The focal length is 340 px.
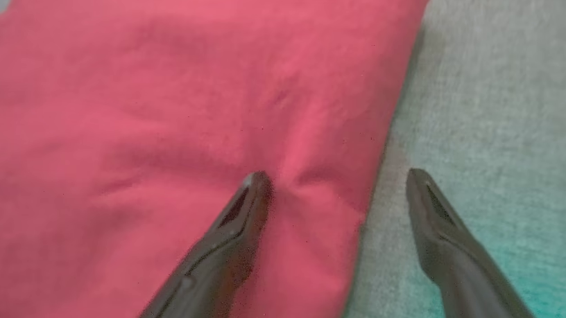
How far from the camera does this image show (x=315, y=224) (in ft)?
0.319

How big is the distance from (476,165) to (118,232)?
11.0 centimetres

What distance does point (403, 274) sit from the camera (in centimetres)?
9.5

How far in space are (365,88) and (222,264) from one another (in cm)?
6.3

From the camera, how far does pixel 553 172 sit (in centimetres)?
8.9

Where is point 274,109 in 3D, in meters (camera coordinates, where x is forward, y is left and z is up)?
(0.105, 0.002, 0.015)

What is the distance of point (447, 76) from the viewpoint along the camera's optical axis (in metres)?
0.114

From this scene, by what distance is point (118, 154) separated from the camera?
112mm

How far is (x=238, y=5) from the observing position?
0.114 m

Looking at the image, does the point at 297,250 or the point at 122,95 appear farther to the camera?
the point at 122,95

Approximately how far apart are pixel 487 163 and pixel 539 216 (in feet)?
0.067

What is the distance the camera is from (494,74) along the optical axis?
10.9 centimetres

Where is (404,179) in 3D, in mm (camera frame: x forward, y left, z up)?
(105, -38, -7)

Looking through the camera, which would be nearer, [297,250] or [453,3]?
[297,250]

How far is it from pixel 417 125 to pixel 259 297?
0.073 meters

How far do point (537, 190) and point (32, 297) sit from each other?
6.05 inches

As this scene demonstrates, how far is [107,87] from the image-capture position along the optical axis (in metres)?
0.125

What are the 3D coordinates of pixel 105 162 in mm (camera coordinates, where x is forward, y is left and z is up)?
(112, 54, -1)

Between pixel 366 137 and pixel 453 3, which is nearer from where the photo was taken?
pixel 366 137

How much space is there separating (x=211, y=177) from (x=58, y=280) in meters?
0.054

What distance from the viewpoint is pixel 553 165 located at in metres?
0.090
